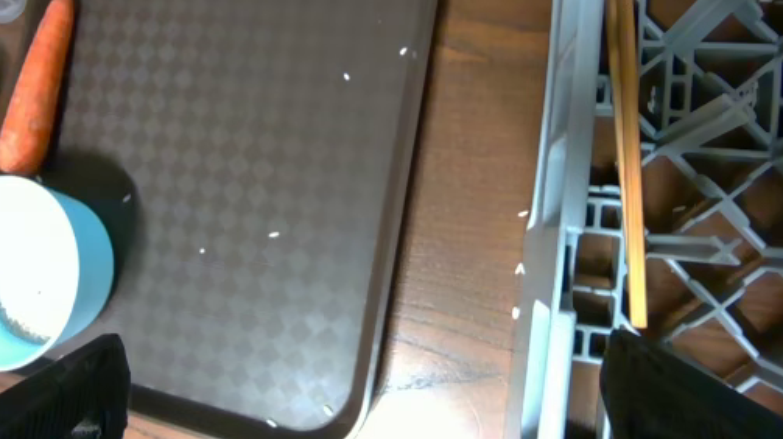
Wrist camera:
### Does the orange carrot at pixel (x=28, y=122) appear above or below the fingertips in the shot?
above

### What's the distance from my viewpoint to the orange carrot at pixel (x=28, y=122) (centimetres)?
34.8cm

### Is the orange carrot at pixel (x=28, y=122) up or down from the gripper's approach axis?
down

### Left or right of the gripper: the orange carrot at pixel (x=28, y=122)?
left

